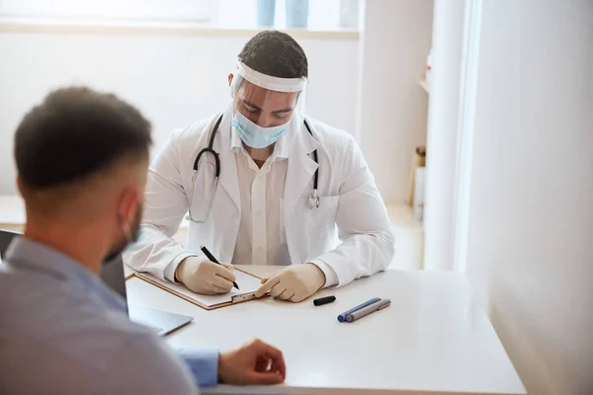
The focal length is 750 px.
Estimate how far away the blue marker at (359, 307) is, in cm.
169.6
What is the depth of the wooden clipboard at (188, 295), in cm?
175.6
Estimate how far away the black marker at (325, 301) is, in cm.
175.3
